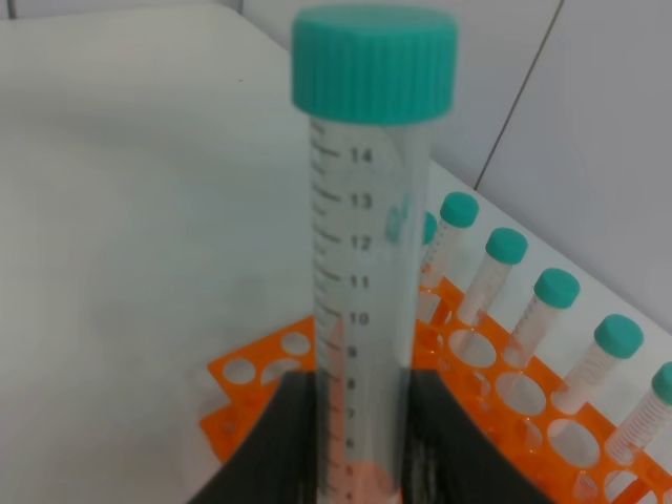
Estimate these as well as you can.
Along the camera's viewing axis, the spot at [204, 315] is 418 millimetres out.
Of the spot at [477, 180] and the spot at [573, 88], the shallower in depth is the spot at [573, 88].
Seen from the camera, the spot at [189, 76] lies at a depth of 634 millimetres.
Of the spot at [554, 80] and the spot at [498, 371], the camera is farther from the spot at [554, 80].
